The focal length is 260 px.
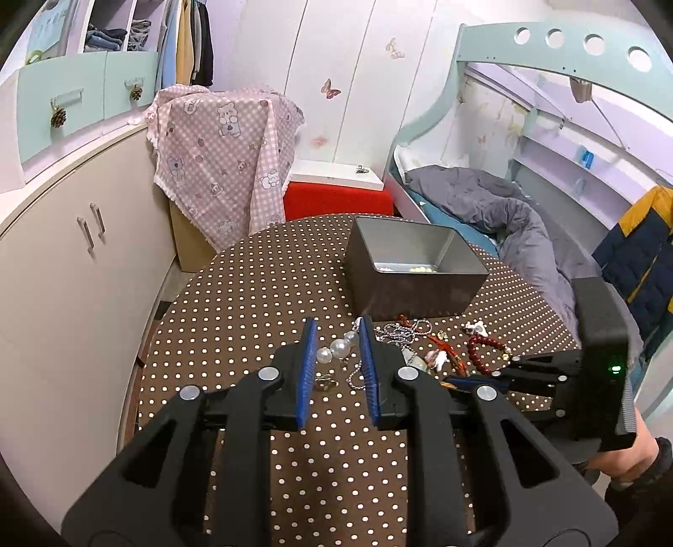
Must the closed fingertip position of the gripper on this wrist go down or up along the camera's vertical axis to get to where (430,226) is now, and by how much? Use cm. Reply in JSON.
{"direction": "up", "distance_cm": 7.7}

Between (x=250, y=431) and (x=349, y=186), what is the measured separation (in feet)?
4.951

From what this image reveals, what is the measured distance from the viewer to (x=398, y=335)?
0.248 meters

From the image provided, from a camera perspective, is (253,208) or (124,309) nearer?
(124,309)

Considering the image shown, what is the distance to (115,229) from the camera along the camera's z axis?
568mm

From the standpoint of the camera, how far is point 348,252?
0.987ft

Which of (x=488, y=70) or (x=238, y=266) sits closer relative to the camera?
(x=238, y=266)

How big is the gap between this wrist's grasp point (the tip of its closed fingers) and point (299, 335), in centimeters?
11.1

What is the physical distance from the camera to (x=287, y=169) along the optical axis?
53.15 inches

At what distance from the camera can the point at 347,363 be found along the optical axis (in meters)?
0.216

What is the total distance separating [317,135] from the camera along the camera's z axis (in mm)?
1542

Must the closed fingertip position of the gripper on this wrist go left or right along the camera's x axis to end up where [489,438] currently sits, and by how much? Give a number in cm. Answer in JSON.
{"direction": "right", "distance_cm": 3.6}

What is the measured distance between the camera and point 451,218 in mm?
1234

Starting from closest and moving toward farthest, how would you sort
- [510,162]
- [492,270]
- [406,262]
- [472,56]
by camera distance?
1. [406,262]
2. [492,270]
3. [472,56]
4. [510,162]

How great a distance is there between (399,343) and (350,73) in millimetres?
1627

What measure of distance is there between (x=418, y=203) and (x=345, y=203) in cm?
42.0

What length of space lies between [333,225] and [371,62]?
1.480 meters

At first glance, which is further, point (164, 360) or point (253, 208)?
point (253, 208)

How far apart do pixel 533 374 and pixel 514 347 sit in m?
0.132

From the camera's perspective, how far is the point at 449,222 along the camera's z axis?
119.1cm

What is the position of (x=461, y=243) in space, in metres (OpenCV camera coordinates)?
(0.157, -0.022, 0.303)

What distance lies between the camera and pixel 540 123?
1446 mm

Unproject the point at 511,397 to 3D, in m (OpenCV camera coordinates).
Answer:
(0.182, 0.144, 0.199)

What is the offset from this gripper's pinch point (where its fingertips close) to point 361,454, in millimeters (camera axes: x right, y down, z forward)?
(18, 107, 21)

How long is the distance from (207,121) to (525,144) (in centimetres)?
232.1

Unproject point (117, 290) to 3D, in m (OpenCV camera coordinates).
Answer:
(-0.698, 0.094, 0.598)

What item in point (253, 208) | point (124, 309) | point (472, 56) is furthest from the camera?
point (472, 56)
